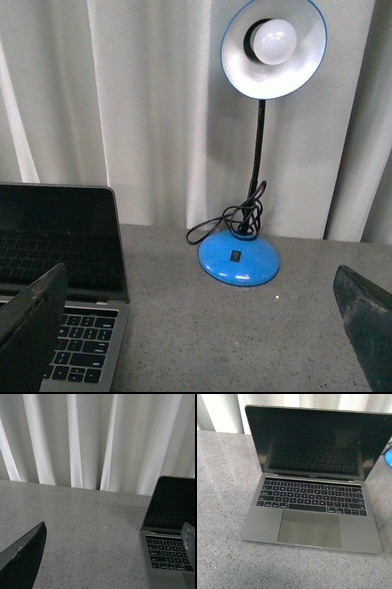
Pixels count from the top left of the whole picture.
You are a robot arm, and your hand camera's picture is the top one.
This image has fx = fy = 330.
end effector tip to the blue desk lamp at column 239, row 260 distance (inches)	17
the laptop at column 13, row 252 fingertip range (inches)	15
